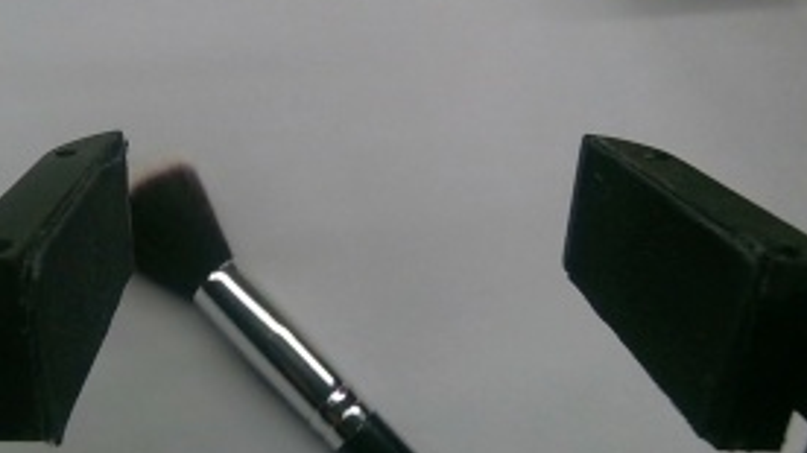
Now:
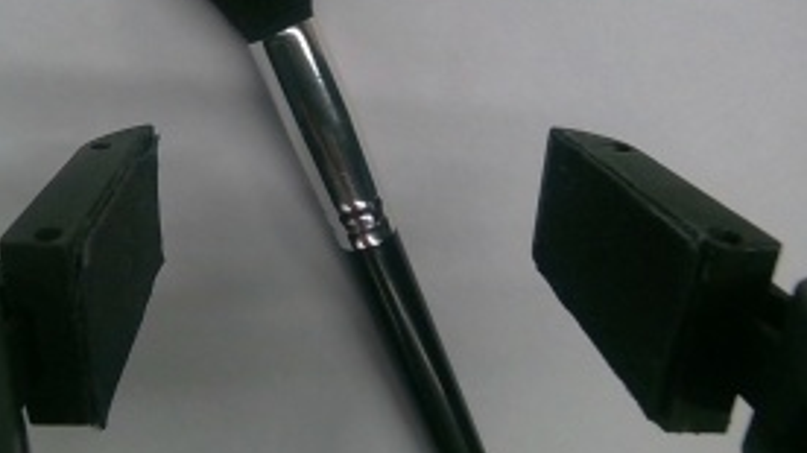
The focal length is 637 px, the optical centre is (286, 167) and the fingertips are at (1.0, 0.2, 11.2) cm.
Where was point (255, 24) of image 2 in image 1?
[192, 278]
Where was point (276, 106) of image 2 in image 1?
[236, 345]
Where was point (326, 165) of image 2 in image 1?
[296, 381]
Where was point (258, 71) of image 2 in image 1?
[209, 318]
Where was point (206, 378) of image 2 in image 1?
out of view
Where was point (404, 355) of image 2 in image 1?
out of view
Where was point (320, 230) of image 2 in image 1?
[308, 439]
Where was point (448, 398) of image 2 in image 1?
out of view
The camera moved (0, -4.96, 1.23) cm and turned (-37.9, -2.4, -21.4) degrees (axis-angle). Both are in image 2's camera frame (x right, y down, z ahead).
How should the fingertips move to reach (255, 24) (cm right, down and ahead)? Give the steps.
Match in image 1: (192, 278)
Lens distortion: small
Corrected for the turn = (192, 278) rotated by (37.9, 2.4, 21.4) degrees = (258, -206)
Parallax in y = -206 - 24 = -230 px
Pixels from centre = -206 - 167 = -373 px
Depth = (focal length * move down - pixels from centre * move ahead) / parallax = (637 * (-4.96) - (-373) * 1.23) / (-230) = (-3159.52 - (-458.79)) / (-230) = -2700.73 / (-230) = 11.7 cm
Right of the camera = (x - centre x) * depth / focal length = (255 - 286) * 11.7 / 637 = -0.6 cm
Down from the camera = (y - centre y) * depth / focal length = (24 - 167) * 11.7 / 637 = -2.6 cm
Offset = (right, down, depth) - fingertips = (-0.6, -2.6, 11.7) - (1.0, 0.2, 11.2) = (-1.6, -2.8, 0.5) cm
Would closing now pinch that exact spot? no
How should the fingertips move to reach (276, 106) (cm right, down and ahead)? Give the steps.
Match in image 1: (236, 345)
Lens distortion: small
Corrected for the turn = (236, 345) rotated by (37.9, 2.4, 21.4) degrees = (280, -111)
Parallax in y = -111 - 106 = -217 px
Pixels from centre = -111 - 167 = -278 px
Depth = (focal length * move down - pixels from centre * move ahead) / parallax = (637 * (-4.96) - (-278) * 1.23) / (-217) = (-3159.52 - (-341.94)) / (-217) = -2817.58 / (-217) = 13.0 cm
Right of the camera = (x - centre x) * depth / focal length = (276 - 286) * 13.0 / 637 = -0.2 cm
Down from the camera = (y - centre y) * depth / focal length = (106 - 167) * 13.0 / 637 = -1.2 cm
Offset = (right, down, depth) - fingertips = (-0.2, -1.2, 13.0) - (1.0, 0.2, 11.2) = (-1.2, -1.4, 1.8) cm
Would closing now pinch that exact spot? no
